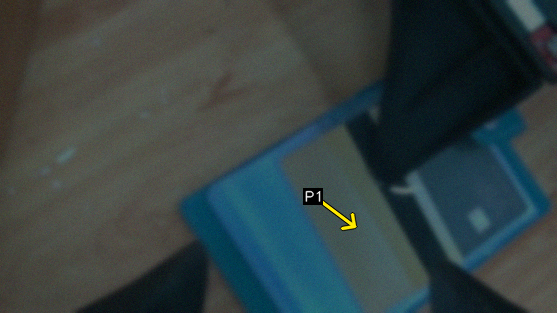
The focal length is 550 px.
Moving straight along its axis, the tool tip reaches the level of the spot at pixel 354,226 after 0.071 meters.
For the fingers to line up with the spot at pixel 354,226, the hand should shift 0.013 meters right.
